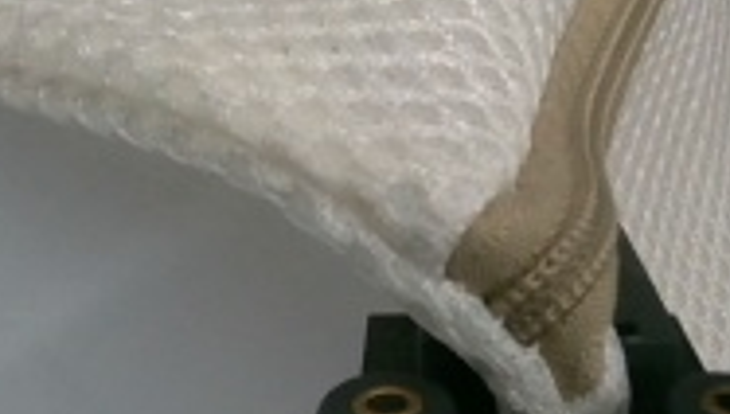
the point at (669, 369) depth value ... 76 mm
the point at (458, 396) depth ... 80 mm
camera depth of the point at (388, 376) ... 75 mm
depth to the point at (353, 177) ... 76 mm
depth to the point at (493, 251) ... 75 mm
